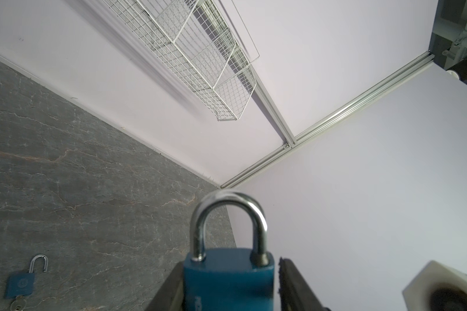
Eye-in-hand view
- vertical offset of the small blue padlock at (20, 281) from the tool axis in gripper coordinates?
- Down: 0.158 m
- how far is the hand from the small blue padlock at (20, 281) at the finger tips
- 0.332 m
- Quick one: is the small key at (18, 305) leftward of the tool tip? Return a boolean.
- True
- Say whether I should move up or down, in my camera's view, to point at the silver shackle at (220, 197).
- Up
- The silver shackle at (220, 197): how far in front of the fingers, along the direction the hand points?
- 0.009 m
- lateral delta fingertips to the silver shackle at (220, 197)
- Left: 0.004 m
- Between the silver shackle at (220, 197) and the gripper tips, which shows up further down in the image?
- The gripper tips
